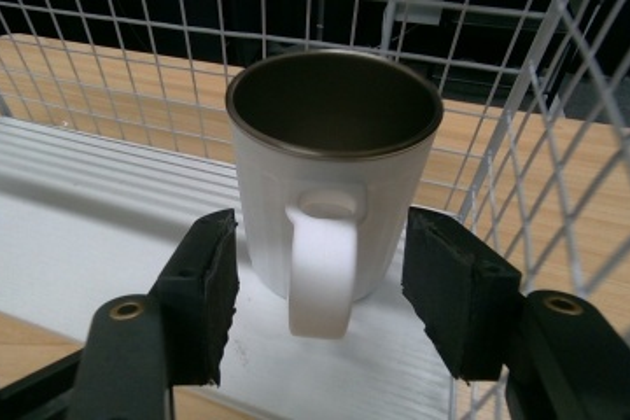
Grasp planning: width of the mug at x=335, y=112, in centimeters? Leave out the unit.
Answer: 7.4
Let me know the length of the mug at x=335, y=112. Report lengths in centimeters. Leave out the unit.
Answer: 12.2
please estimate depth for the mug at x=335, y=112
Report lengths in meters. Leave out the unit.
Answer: 0.201
